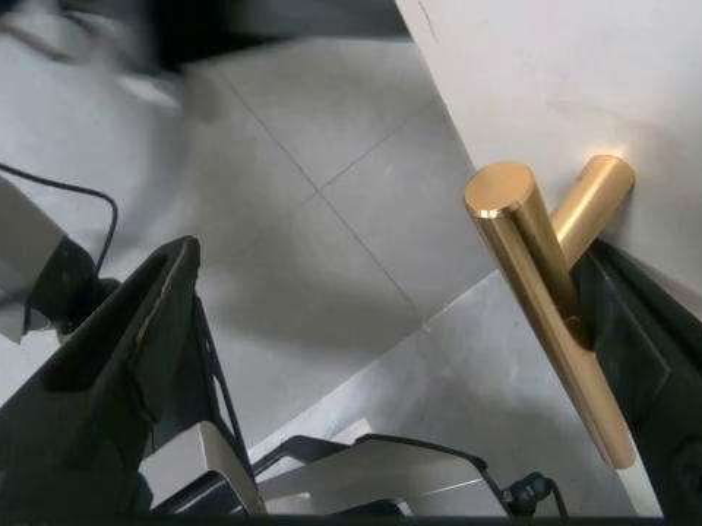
The spot at (307, 336) is how far from the camera?
=> Roughly 853 mm
I need the depth offset of the spot at (337, 386) relative to the spot at (246, 174), please.
=> Roughly 348 mm
Give the depth of the spot at (54, 168) relative to the camera.
=> Roughly 541 mm
From the camera, how far is the spot at (318, 225)?
=> Roughly 718 mm
depth of the spot at (209, 465)
=> Roughly 383 mm
I need the actual distance from the spot at (318, 225) to the spot at (337, 386), not the on-screen one.
=> Roughly 398 mm
Determine whether the spot at (350, 463) is positioned at a distance of less than 1000 mm from the camera. (Y/N)
=> Y
